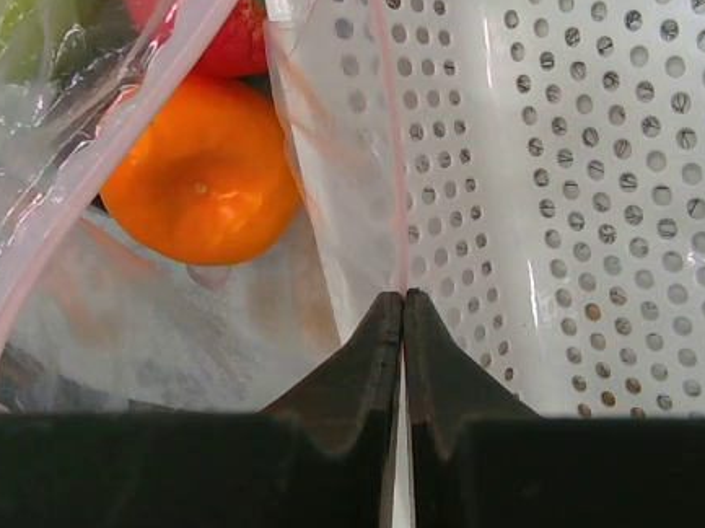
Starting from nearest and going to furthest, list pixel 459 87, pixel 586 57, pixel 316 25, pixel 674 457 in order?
pixel 674 457 < pixel 316 25 < pixel 586 57 < pixel 459 87

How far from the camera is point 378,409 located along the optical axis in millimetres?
82

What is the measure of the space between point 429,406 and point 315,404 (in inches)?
0.58

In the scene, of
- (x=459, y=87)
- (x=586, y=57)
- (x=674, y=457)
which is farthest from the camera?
(x=459, y=87)

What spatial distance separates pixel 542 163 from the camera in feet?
0.767

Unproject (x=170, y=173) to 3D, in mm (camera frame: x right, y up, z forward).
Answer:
(-72, 36, 260)

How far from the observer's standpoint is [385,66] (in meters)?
0.204

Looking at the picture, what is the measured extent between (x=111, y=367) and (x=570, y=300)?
1.052ft

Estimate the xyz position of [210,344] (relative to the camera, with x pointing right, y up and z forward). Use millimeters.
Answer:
(-84, -48, 397)

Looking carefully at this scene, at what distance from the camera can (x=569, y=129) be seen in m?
0.224

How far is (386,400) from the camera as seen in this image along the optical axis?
0.287 feet

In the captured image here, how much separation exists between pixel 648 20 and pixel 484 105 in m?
0.065

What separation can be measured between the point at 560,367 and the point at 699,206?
8.4 centimetres

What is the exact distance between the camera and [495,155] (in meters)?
0.242

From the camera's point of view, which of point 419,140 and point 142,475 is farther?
point 419,140

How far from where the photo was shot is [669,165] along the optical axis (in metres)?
0.206

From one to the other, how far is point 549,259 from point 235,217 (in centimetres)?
12.7

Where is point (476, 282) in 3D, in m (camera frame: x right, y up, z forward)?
(0.047, -0.007, 0.241)

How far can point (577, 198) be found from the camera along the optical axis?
22.9cm

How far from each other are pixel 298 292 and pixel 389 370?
24.7cm

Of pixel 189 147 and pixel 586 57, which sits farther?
pixel 189 147

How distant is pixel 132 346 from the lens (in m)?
0.430
